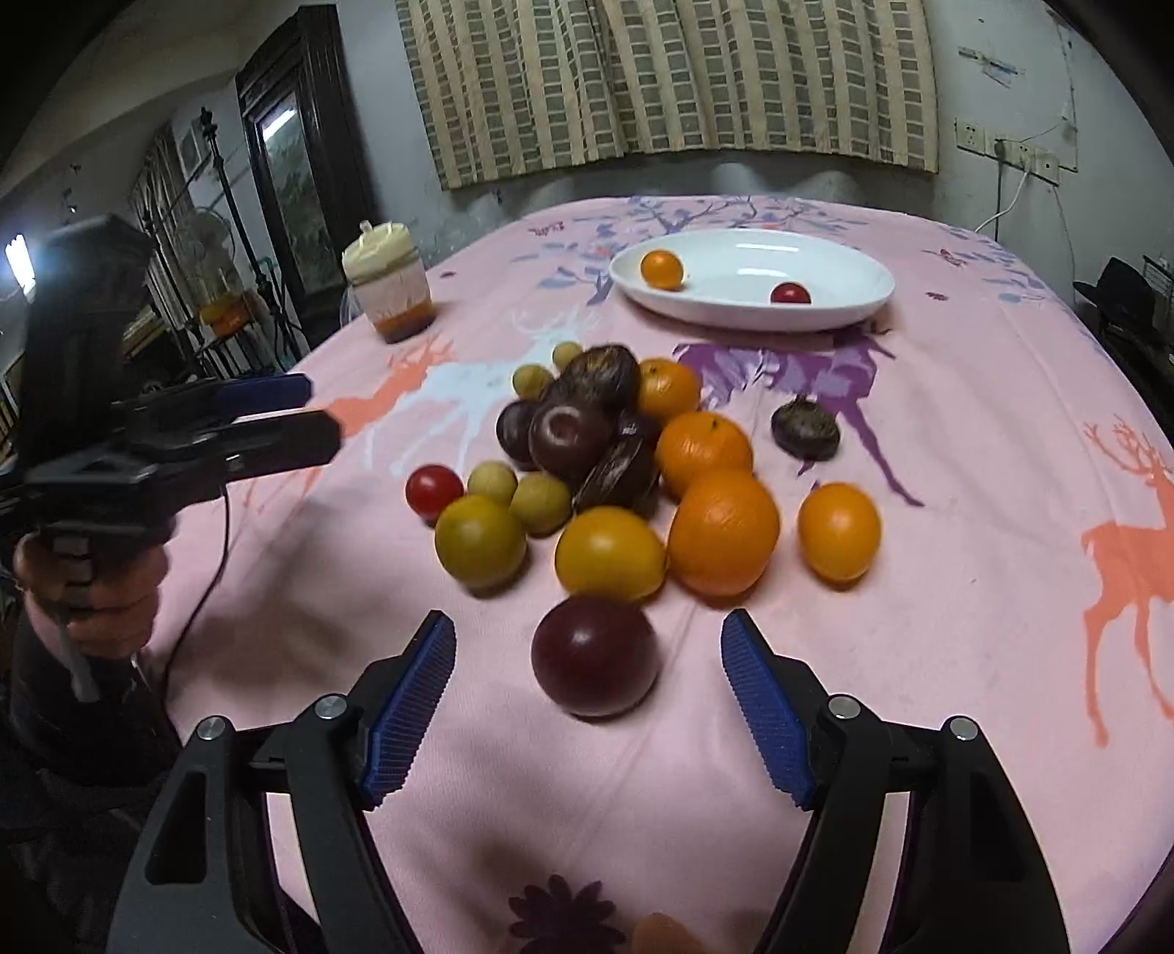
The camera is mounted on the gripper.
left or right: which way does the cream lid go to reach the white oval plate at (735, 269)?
right
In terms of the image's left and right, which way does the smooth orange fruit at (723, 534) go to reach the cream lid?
left
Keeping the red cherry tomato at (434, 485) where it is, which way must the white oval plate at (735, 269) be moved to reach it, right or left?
left
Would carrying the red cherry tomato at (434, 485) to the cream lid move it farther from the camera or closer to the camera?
farther
